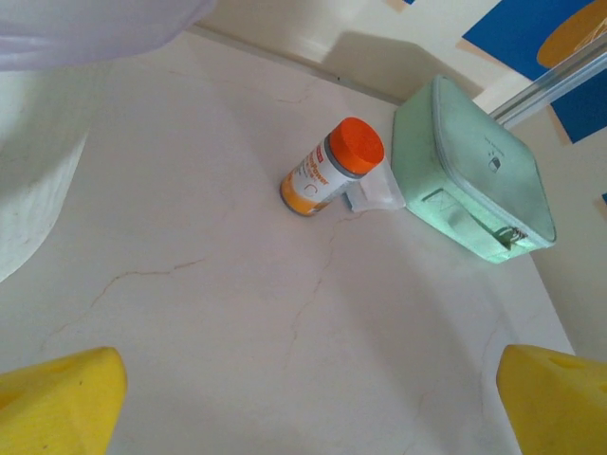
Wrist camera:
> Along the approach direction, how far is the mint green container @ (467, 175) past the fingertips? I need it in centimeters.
38.1
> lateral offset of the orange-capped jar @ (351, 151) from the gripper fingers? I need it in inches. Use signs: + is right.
1.5
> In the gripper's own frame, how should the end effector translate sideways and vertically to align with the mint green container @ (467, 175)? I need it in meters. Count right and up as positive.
[0.201, -0.072]
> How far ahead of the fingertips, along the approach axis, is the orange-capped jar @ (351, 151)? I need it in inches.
9.8
